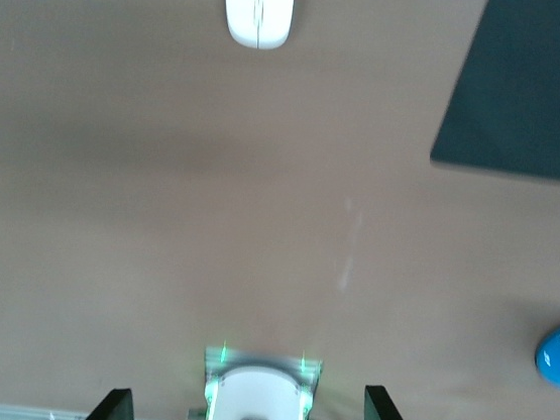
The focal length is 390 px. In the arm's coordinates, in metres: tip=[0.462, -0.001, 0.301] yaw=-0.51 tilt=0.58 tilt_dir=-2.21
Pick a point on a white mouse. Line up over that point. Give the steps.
White mouse: at (257, 21)
Going straight down, the gripper lands at: (287, 125)
Offset right in the picture ≈ -0.026 m
Offset up in the picture ≈ 0.096 m
Picture right, in the arm's axes = (cos(yaw), sin(yaw)) = (cos(-0.51), sin(-0.51)) = (0.873, -0.488)
Picture up, in the arm's axes = (-sin(yaw), cos(yaw)) = (0.488, 0.873)
Move = offset right * picture right + offset up * picture up = -0.026 * (0.873, -0.488) + 0.096 * (0.488, 0.873) = (0.024, 0.096) m
Target = tip + move = (0.462, -0.001) + (0.024, 0.096) = (0.486, 0.095) m
Length of the move = sqrt(0.024^2 + 0.096^2) = 0.099 m
Lined up before the move (within 0.02 m)? 0.099 >= 0.02, so no
